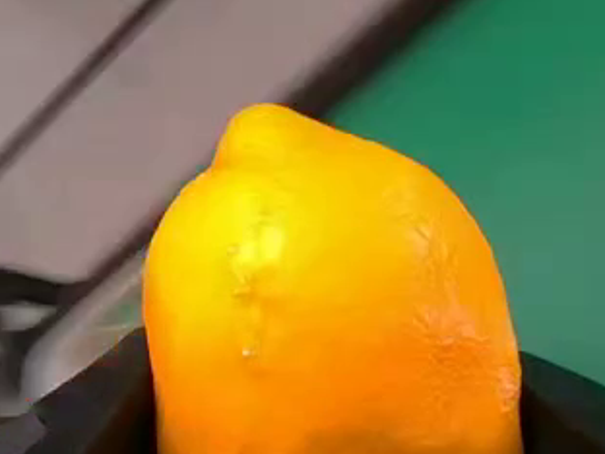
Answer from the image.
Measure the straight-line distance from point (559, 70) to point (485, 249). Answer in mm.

I'd say 283 millimetres.

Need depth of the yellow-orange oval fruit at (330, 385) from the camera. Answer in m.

About 0.071 metres.

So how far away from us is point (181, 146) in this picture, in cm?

Maybe 146.1 centimetres.

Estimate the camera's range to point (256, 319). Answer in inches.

Approximately 2.9 inches.

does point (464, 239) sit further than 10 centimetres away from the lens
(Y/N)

N

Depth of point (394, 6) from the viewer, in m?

The camera is 0.365 metres from point (394, 6).

